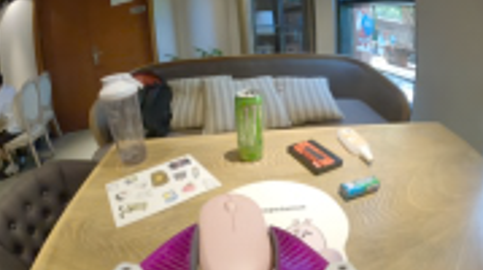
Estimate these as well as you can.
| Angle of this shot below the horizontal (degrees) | 26 |
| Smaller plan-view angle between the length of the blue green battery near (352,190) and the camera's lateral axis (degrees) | 5 |
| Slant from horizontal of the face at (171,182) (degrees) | 0 |
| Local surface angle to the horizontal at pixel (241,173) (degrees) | 0 |
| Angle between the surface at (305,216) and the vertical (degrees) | 89 |
